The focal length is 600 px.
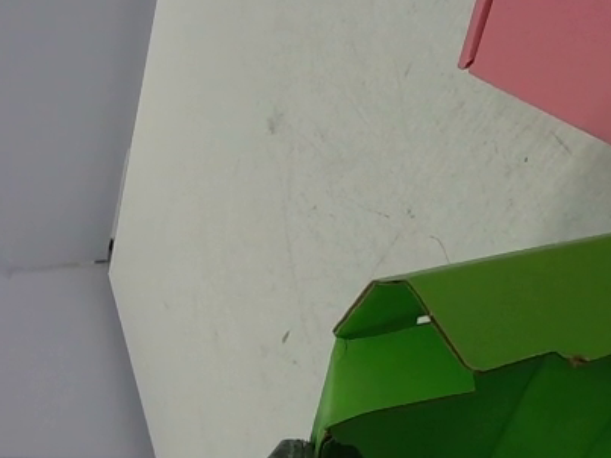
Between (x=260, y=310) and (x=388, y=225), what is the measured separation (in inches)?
6.32

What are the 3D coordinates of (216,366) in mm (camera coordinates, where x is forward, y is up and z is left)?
(488, -111, 72)

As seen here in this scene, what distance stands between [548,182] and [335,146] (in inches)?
5.16

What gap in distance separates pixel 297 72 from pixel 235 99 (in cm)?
9.1

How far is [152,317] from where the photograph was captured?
2.187 feet

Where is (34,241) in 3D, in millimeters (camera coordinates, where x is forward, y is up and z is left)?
(791, -17, 357)

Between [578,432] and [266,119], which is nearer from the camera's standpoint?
[578,432]

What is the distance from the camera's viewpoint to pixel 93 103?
0.66 metres

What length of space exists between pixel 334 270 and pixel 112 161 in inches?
19.83

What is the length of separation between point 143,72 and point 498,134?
1.727ft

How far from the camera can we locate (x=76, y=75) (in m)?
0.62

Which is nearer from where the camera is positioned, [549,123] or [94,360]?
[549,123]

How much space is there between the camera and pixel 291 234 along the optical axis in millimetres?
352

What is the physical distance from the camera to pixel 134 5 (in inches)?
23.09

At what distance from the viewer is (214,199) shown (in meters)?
0.46

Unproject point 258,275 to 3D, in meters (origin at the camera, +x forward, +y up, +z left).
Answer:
(0.400, -0.031, 0.031)

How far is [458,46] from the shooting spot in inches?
8.66

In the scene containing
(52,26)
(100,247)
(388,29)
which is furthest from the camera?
(100,247)

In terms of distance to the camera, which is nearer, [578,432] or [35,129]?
[578,432]

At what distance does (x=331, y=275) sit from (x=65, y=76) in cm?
43.7

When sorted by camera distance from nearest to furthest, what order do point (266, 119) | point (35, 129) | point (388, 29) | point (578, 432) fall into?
1. point (578, 432)
2. point (388, 29)
3. point (266, 119)
4. point (35, 129)

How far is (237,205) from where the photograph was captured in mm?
423

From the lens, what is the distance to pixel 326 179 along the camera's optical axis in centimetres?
31.2
